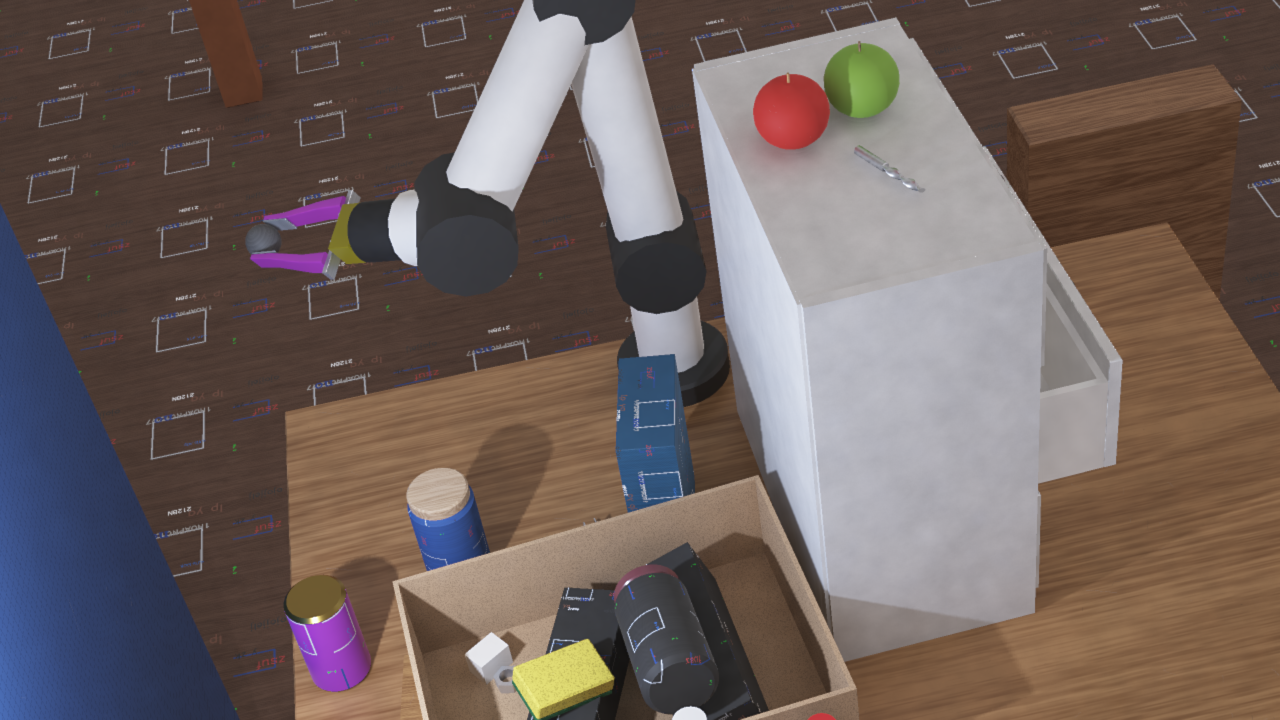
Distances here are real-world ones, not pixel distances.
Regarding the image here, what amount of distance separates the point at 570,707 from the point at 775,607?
277 mm

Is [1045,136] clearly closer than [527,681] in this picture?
No

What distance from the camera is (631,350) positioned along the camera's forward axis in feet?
7.27

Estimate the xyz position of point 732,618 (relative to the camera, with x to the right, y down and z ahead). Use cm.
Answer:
(9.9, 27.6, 192.2)

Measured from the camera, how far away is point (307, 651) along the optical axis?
188.0cm

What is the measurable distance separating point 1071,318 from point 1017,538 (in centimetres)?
22.6

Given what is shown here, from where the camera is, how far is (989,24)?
4.38 meters

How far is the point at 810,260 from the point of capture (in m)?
1.59

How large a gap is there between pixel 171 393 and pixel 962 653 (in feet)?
7.64

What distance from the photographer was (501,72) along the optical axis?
1.83 meters

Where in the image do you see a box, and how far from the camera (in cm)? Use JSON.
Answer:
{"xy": [652, 432], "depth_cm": 187.1}

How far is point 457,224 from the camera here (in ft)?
5.91

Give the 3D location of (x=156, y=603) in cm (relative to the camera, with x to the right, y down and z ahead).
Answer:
(-62.4, 31.4, 232.0)

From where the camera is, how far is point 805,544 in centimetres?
185.1

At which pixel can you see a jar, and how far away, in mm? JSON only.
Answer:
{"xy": [445, 518], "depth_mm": 1922}

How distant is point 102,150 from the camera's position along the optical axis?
14.721 ft

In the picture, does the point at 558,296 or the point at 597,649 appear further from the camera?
the point at 558,296

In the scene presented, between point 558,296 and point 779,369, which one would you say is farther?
point 558,296

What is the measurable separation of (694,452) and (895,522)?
42.3cm
